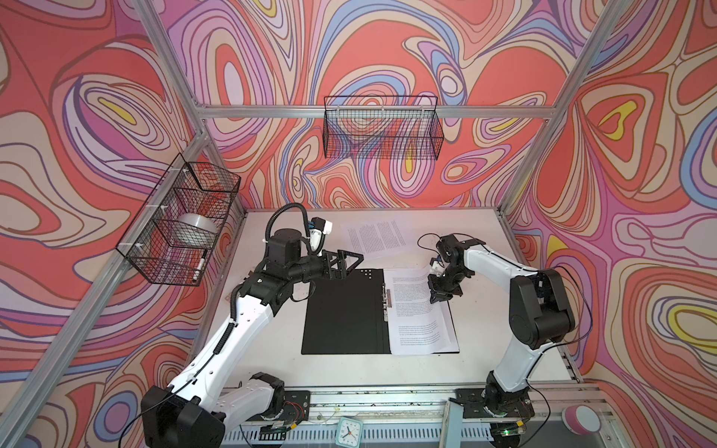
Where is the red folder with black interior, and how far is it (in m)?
(350, 314), 0.919 m
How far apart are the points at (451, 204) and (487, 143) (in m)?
0.310
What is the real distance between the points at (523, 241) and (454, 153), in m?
0.472
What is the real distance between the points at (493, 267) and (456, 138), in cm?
61.5
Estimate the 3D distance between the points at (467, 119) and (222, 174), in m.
0.859
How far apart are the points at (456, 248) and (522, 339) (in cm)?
26.7
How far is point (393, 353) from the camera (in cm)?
83.1
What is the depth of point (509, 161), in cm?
110.2
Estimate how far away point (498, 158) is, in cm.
110.0
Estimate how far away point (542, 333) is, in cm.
49.5
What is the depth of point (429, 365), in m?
0.825
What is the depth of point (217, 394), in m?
0.420
